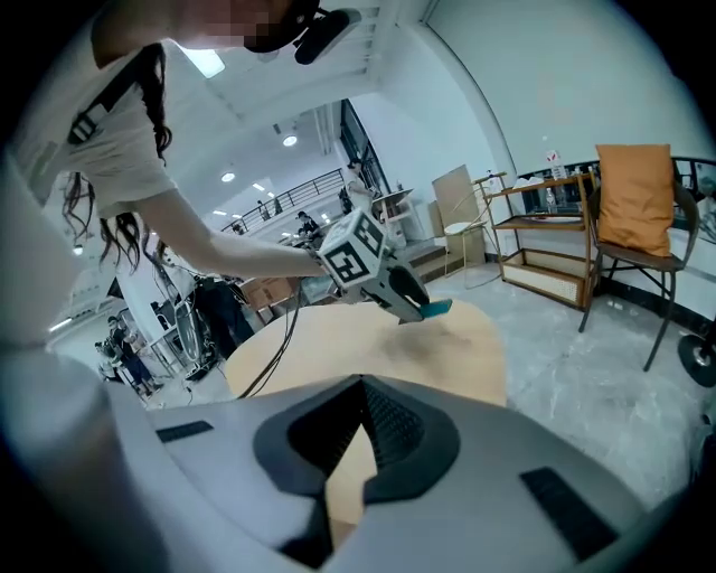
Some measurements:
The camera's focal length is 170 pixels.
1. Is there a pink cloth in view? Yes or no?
No
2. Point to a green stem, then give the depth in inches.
No green stem in view
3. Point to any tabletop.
x=449, y=347
